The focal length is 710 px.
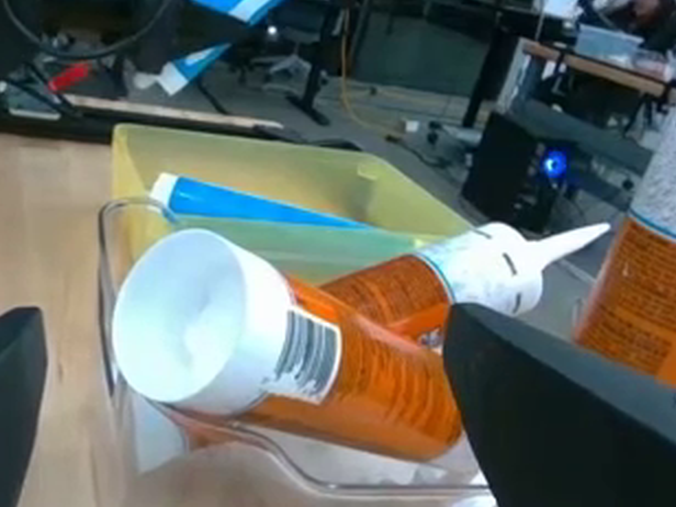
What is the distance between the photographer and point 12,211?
51.2 cm

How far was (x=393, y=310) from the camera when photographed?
0.33 metres

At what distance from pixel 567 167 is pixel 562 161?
5.1 centimetres

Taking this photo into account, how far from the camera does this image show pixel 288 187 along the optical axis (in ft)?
2.14

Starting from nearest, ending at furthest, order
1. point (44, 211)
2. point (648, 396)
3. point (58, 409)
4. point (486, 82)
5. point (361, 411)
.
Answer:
point (648, 396) → point (361, 411) → point (58, 409) → point (44, 211) → point (486, 82)

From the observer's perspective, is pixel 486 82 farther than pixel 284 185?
Yes

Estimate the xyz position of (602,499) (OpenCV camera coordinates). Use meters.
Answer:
(0.027, 0.025, 0.081)

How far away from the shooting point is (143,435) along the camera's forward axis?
31.9 centimetres

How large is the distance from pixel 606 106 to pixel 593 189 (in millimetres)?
408

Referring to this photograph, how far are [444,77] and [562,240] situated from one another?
5056 mm

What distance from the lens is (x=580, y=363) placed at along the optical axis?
0.09m

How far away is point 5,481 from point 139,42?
39.2 cm

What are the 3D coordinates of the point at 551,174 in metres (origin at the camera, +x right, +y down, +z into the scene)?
(0.953, -0.370, 3.509)

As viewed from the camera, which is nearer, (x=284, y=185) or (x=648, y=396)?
(x=648, y=396)

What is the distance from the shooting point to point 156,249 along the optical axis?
199 millimetres

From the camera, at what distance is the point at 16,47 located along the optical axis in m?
0.39

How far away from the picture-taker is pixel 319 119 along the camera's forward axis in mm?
4418

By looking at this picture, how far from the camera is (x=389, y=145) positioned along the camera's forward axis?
14.099 ft

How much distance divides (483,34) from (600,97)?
156.7 centimetres

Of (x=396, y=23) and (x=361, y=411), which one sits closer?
(x=361, y=411)

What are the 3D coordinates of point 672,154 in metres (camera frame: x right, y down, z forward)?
(0.114, -0.035, 0.275)

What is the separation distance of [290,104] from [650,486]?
4713 millimetres

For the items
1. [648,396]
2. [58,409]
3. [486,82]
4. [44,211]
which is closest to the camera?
[648,396]
